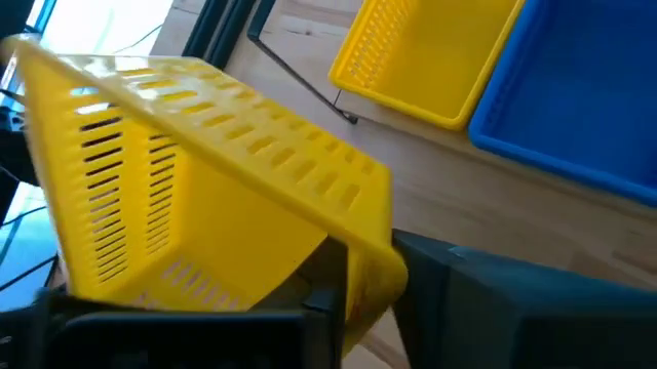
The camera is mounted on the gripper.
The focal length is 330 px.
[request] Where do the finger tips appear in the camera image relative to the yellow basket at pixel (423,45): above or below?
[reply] below
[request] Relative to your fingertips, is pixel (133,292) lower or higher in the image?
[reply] lower
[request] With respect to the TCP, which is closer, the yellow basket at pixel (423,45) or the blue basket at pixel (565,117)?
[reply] blue basket
